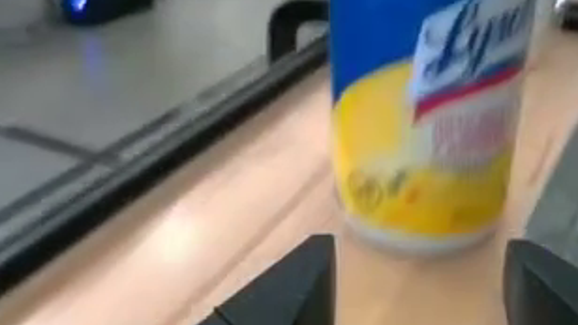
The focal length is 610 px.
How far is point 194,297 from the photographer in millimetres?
331

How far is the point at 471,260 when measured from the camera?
33.7 centimetres

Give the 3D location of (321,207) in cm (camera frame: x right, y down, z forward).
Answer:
(2.3, 2.9, 39.5)

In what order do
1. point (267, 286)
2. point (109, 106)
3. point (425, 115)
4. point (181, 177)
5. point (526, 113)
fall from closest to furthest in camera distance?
point (267, 286) → point (425, 115) → point (181, 177) → point (526, 113) → point (109, 106)

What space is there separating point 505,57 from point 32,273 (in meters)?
0.281

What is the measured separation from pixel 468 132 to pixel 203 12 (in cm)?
389.0

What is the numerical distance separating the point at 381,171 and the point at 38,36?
3872 mm

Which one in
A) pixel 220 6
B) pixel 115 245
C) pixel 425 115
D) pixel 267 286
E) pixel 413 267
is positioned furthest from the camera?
pixel 220 6

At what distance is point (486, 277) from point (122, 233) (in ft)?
0.719

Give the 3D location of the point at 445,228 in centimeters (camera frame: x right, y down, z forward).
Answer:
(8.8, 3.7, 33.0)

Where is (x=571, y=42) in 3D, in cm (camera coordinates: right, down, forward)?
(31.1, -13.3, 63.3)

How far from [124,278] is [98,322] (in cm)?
3.3

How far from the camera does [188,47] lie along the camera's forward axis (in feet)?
11.463

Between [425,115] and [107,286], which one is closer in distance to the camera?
[425,115]

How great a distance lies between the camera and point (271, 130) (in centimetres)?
49.3

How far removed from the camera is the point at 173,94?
117.03 inches

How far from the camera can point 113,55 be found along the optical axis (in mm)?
3475

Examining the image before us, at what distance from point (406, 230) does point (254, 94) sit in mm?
229

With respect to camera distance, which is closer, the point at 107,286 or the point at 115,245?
the point at 107,286

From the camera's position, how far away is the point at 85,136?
2666 mm

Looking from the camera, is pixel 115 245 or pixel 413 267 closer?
pixel 413 267

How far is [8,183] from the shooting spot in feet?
7.797

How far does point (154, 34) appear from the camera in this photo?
12.187 feet
